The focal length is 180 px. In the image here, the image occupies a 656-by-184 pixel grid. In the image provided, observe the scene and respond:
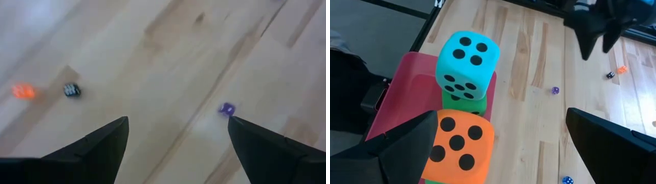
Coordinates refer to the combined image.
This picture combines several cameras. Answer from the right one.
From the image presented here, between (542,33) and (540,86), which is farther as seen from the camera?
(542,33)

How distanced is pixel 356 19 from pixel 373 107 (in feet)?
5.068

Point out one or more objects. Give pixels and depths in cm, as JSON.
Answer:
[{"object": "green die", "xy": [464, 104], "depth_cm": 30.2}]

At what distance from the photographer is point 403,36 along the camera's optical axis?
55.18 inches

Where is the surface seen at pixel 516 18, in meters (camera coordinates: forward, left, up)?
(0.536, -0.070, 0.221)

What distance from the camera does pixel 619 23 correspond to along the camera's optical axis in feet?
1.130

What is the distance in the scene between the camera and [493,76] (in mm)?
363

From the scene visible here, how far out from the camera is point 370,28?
1386 mm

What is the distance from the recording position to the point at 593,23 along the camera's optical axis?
0.957 feet

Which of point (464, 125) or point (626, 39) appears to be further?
point (626, 39)

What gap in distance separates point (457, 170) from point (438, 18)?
1.386 ft

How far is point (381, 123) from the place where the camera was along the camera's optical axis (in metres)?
0.297

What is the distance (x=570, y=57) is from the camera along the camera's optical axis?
0.506m

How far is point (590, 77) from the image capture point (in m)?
0.488

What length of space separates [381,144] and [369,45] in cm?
157.6

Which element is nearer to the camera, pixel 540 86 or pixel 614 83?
pixel 540 86

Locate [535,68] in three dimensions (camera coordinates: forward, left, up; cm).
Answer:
(46.6, -11.2, 5.9)

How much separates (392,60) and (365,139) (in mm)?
1175
